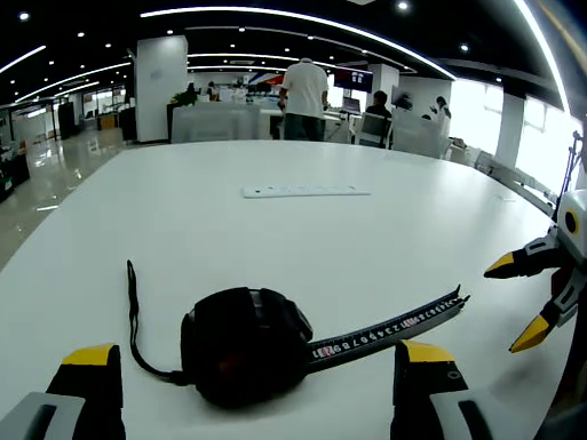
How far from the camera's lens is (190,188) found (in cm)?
47.8

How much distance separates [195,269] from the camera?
0.268 m

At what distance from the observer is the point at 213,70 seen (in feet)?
17.184

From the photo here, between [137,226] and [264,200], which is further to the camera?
[264,200]

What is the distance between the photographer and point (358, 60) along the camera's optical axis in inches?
227.40

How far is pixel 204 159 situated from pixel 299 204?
38.7 centimetres

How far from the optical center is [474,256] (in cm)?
36.3

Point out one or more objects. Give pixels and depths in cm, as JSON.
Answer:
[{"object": "white shirt", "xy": [306, 93], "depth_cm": 299.5}]

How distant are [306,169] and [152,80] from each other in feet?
17.116

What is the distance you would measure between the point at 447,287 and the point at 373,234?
153 mm

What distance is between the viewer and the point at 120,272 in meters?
0.237

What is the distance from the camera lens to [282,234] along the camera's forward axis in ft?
1.172

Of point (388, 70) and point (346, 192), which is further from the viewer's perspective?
point (388, 70)

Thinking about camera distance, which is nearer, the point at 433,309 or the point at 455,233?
the point at 433,309

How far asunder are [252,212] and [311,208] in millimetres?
111

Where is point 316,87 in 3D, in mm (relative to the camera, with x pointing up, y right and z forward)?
(1834, 353, 2997)

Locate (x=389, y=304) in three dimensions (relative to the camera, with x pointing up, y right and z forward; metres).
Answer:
(-0.095, 0.112, 0.252)

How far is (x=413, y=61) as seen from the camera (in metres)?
4.814
